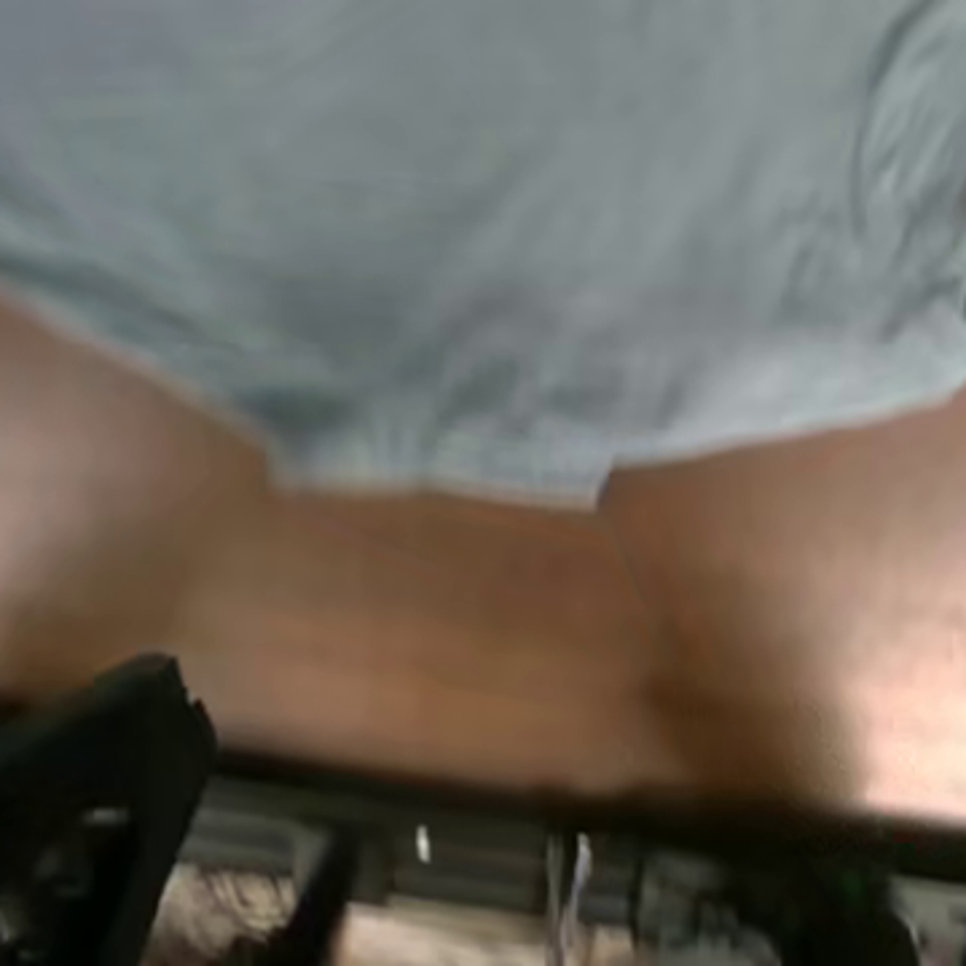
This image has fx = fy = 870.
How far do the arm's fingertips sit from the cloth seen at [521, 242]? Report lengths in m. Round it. about 0.30 meters
